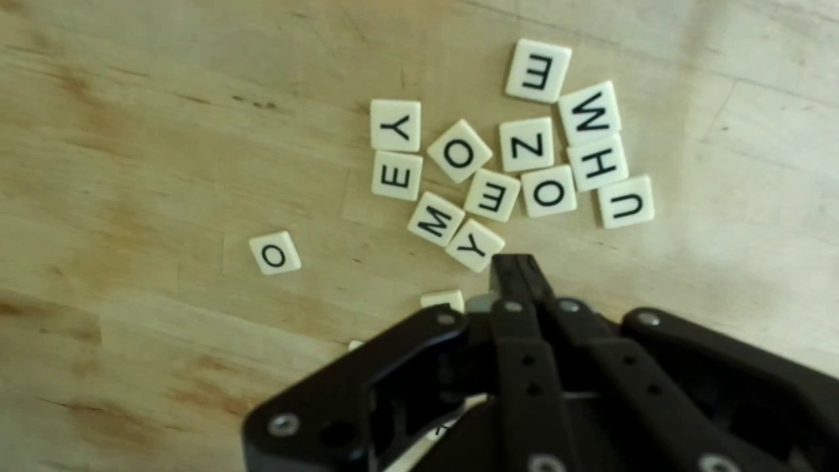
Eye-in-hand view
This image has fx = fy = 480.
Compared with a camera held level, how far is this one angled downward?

62 deg

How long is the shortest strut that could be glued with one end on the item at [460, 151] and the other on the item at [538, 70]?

18 millimeters

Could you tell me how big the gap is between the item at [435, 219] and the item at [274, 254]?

53 millimeters

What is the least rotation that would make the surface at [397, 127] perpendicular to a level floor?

90 deg

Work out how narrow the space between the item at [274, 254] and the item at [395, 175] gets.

46 millimeters

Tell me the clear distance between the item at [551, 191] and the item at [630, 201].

9 millimeters

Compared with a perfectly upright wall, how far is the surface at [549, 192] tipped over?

89 deg

